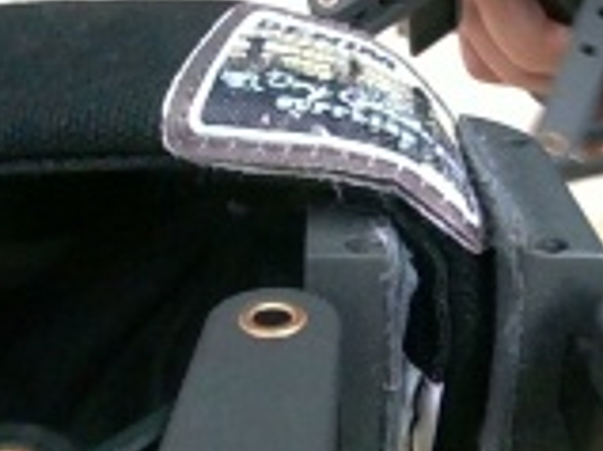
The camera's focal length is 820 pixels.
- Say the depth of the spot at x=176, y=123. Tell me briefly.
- Looks like 7.8 centimeters.
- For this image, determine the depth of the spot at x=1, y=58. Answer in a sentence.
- It's roughly 8.8 centimeters from the lens.
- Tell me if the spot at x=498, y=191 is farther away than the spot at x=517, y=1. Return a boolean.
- False
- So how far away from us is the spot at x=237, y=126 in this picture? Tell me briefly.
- Around 7.9 centimeters.
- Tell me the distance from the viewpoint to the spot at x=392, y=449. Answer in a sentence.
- The spot at x=392, y=449 sits about 8.8 centimeters away.
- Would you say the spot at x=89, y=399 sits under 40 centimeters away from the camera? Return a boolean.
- True
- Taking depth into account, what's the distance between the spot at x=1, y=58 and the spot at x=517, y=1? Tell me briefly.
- Best guess: 18.1 centimeters.
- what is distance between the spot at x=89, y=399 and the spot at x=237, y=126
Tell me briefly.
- 11.8 centimeters or so.
